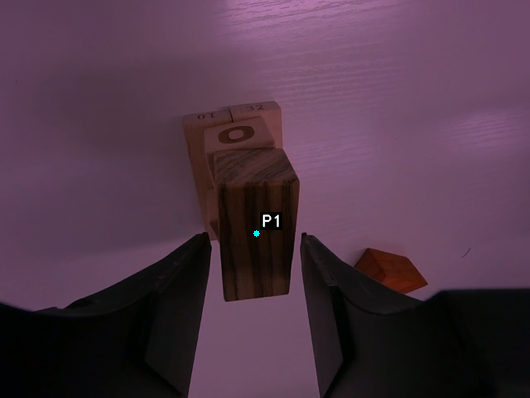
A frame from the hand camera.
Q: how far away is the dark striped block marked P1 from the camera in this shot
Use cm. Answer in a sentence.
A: Looking through the camera, the dark striped block marked P1 is about 12 centimeters away.
